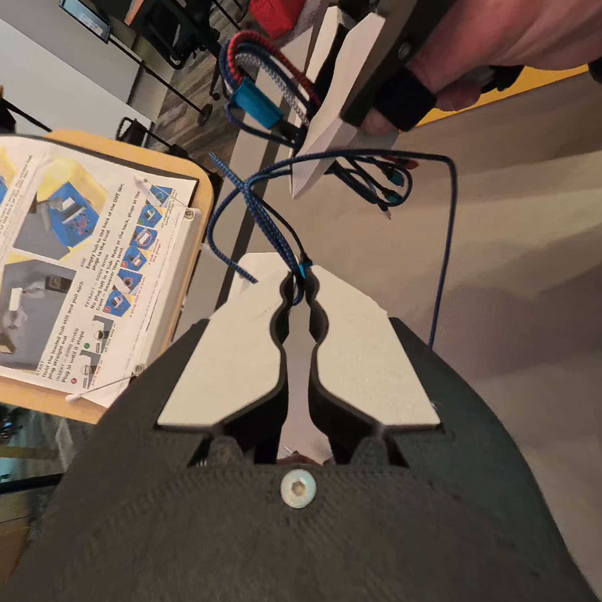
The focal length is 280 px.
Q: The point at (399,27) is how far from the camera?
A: 11.3cm.
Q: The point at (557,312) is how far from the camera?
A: 23.4cm.
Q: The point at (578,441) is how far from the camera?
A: 21.1cm.
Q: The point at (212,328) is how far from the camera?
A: 9.0cm.
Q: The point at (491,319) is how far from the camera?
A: 26.3cm.
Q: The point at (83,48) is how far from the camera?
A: 477.7cm.
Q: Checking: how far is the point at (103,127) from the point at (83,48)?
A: 264.8cm.
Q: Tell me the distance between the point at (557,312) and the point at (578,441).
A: 9.7cm.
